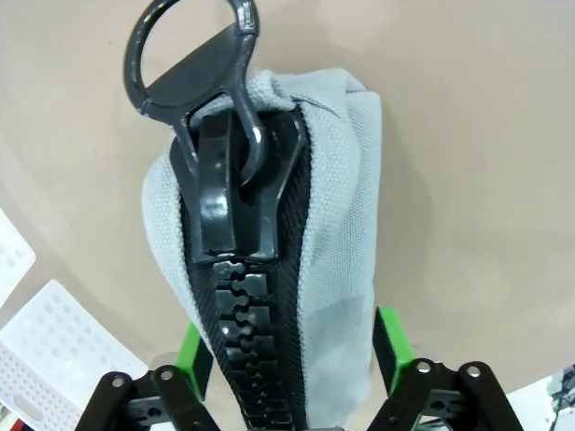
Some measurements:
- pixel column 251, row 72 or the pouch near column 336, row 228 farther away: pixel column 251, row 72
- camera range to pixel column 154, row 284: 205 millimetres
- deeper object, pixel column 479, row 179 vs pixel column 170, row 117: pixel column 479, row 179
- more distant of pixel column 496, row 259 / pixel column 253, row 240: pixel column 496, row 259
